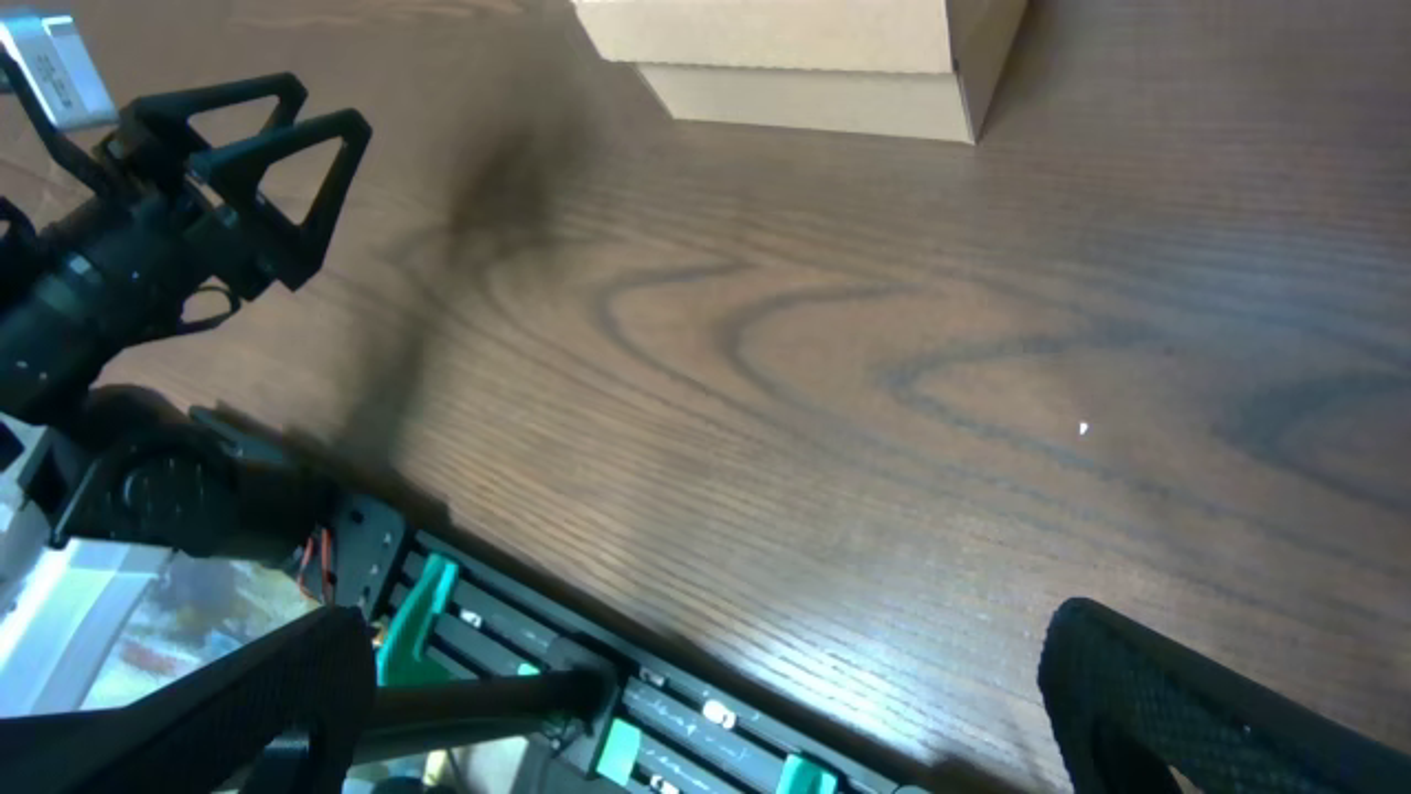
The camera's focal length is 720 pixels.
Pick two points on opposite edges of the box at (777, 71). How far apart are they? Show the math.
Actual size ≈ 19.4 cm
Edges: (640, 71), (999, 71)
Apparent size = 999 - 640 = 359 px
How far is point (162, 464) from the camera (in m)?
0.36
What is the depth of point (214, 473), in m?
0.39
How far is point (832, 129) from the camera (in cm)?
40.0
